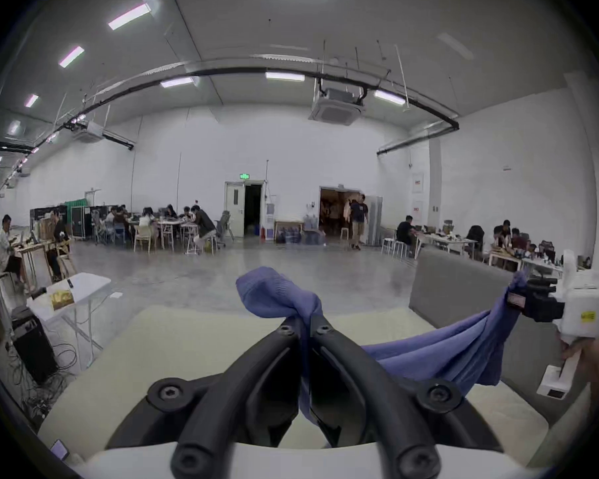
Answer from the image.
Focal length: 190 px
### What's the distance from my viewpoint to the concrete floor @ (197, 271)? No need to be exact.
~3.2 metres.

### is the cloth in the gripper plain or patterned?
plain

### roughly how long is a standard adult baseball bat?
a standard adult baseball bat is usually about 84 cm, or around 33 inches, long.

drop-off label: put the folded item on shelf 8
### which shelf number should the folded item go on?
shelf 8

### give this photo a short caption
gripper holding cloth in a big workroom

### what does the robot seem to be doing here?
handling or folding a cloth

